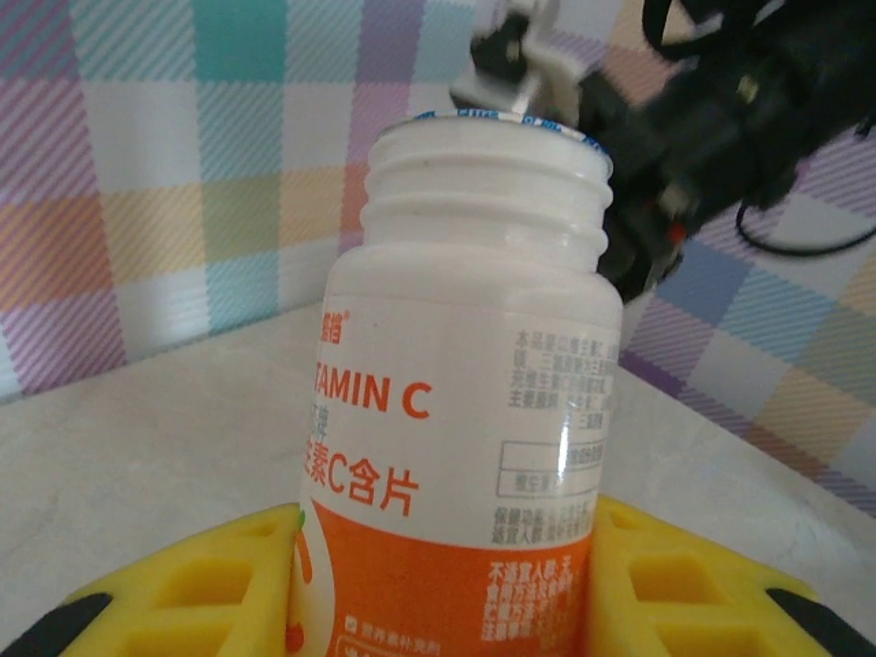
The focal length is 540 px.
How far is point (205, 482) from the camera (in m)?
0.425
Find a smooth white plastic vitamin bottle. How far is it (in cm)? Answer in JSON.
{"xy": [467, 366], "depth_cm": 6.3}
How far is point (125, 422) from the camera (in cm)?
45.8
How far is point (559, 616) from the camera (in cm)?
6.9
